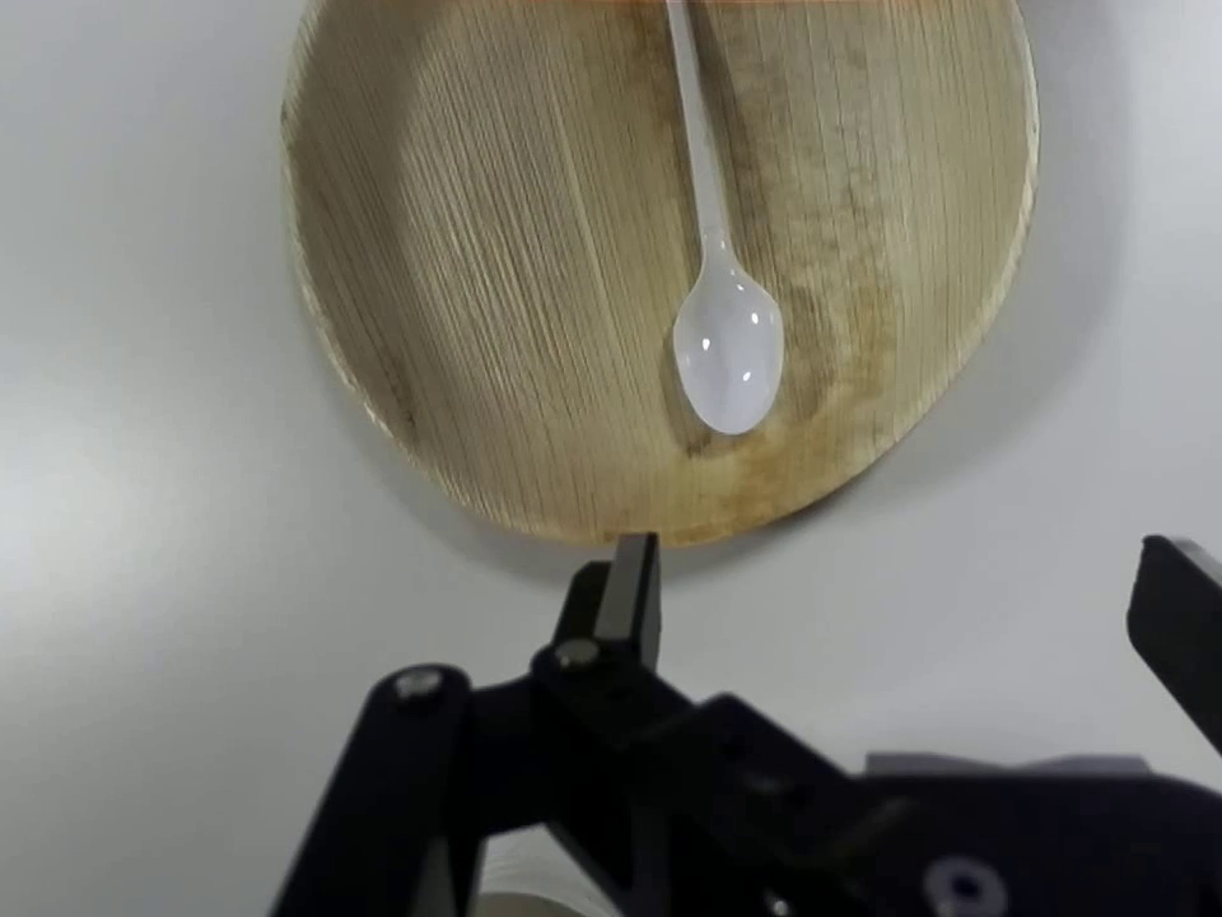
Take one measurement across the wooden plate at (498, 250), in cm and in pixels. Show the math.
Physical span ≈ 23.7 cm
Edge pixels: (299, 271), (1013, 271)
Apparent span = 1013 - 299 = 714 px
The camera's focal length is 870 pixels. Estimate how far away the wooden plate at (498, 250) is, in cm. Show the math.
Distance = focal length * physical span / apparent span = 870 * 23.7 / 714 = 28.9 cm
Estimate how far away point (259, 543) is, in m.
0.332
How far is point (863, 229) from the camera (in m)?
0.291
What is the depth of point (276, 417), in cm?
32.9
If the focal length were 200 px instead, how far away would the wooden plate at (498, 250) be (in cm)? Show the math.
Distance = focal length * physical span / apparent span = 200 * 23.7 / 714 = 6.6 cm
